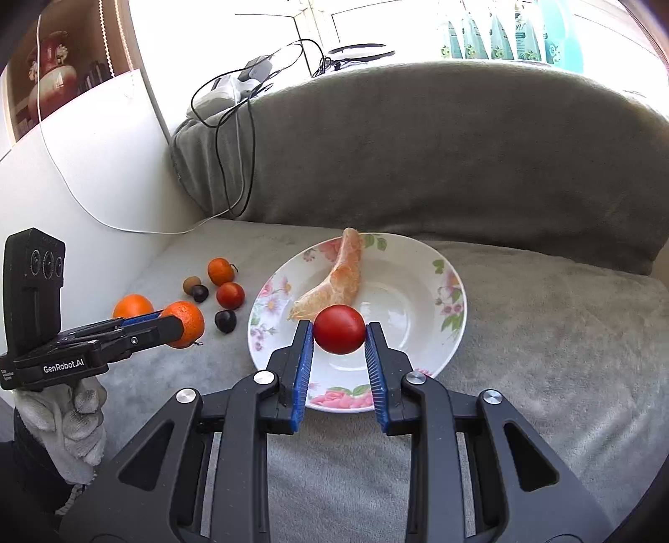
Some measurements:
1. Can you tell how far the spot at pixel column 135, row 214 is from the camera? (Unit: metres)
0.387 metres
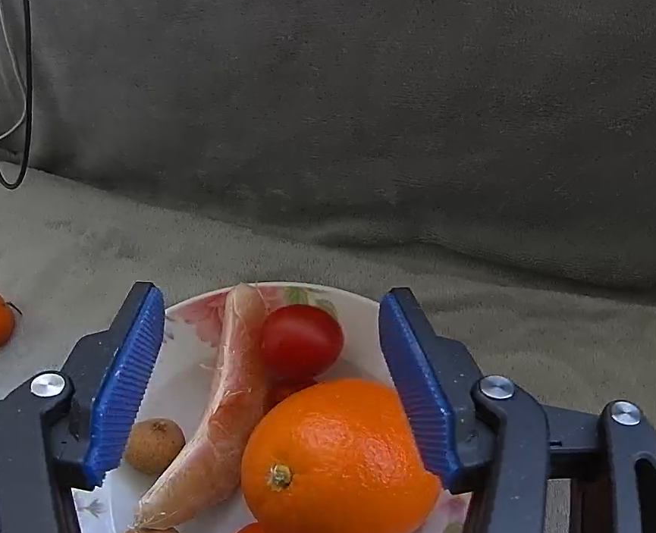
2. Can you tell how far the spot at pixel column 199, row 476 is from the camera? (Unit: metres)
0.160 metres
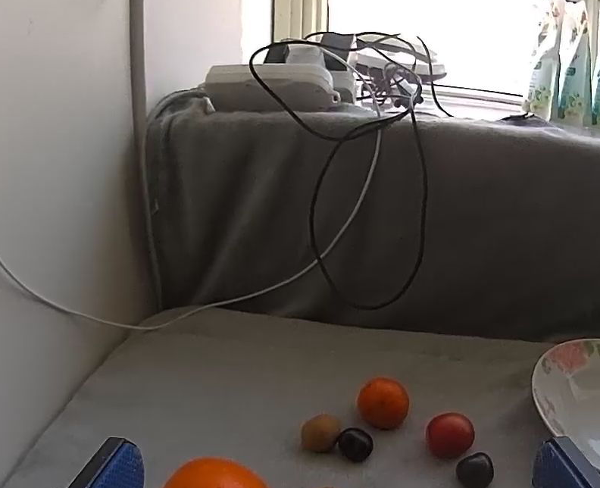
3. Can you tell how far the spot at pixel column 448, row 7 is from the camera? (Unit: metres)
1.026 metres
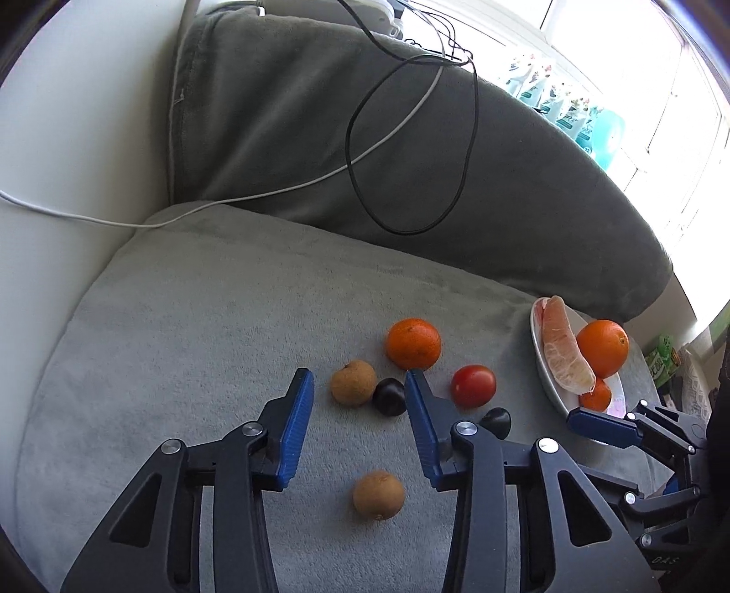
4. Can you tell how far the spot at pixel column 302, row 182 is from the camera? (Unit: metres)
0.248 metres
